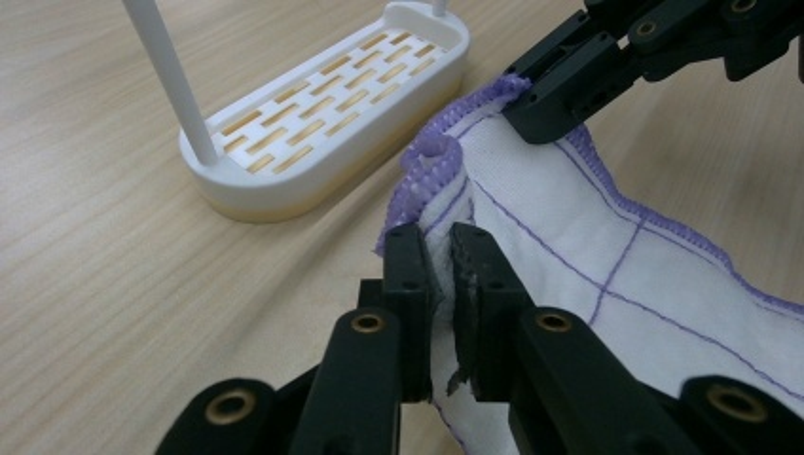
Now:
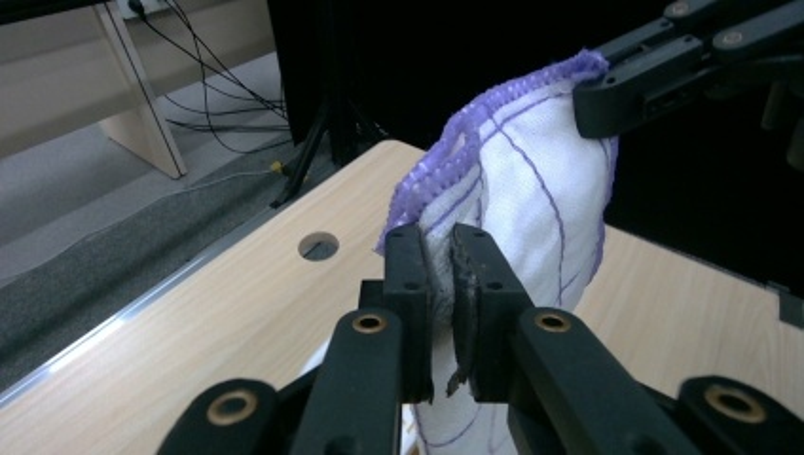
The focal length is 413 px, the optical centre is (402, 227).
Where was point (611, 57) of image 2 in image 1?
moved
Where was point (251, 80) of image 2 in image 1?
out of view
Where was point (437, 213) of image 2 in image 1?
moved
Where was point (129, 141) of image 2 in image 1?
out of view
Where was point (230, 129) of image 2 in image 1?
out of view
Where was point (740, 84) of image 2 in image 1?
moved
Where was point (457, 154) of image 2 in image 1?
moved
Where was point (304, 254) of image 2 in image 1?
out of view
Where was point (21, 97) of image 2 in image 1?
out of view
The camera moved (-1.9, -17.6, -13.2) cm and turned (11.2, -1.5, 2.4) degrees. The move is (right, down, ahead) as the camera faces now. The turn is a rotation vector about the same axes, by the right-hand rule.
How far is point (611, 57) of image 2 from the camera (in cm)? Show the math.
In image 1: it moved, so can't triangulate
Depth ≈ 14.5 cm
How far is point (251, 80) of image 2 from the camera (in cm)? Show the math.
In image 1: out of view, so can't triangulate
Depth ≈ 210.3 cm
